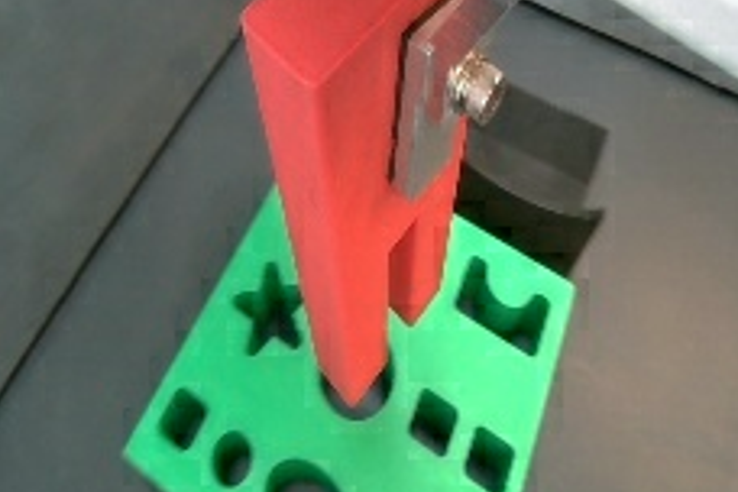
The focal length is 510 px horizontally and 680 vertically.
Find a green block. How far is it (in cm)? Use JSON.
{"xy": [244, 422], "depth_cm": 32.9}
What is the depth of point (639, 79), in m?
0.507
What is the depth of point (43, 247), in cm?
40.1
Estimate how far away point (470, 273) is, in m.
0.387
